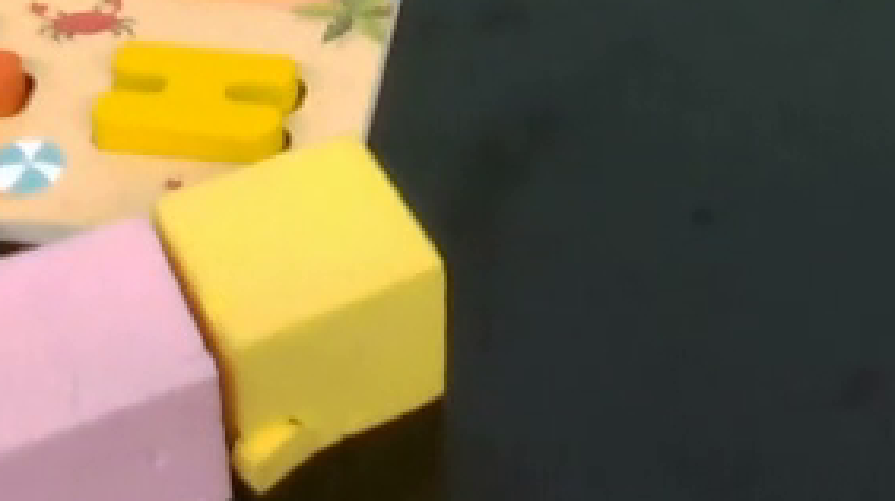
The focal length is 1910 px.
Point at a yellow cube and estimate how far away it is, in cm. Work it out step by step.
Pixel: (303, 258)
Edge pixels: (273, 160), (357, 430)
Apparent size = √((357 − 273)² + (430 − 160)²) = 283 px
Physical size ≈ 4.5 cm
Depth = focal length × physical size ÷ apparent size = 1910 × 4.5 ÷ 283 = 30.4 cm
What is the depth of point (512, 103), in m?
0.36
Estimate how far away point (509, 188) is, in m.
0.35
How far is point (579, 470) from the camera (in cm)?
30.7
